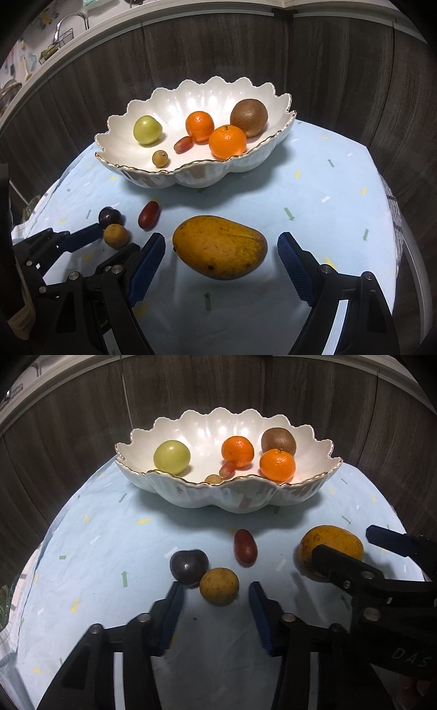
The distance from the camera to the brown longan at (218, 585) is 4.1 inches.
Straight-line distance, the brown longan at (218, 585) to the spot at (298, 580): 2.7 inches.
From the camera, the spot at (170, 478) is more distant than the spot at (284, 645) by 1.9 inches.
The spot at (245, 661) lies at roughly 3.5 inches from the camera.
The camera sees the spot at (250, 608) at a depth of 4.5 inches.
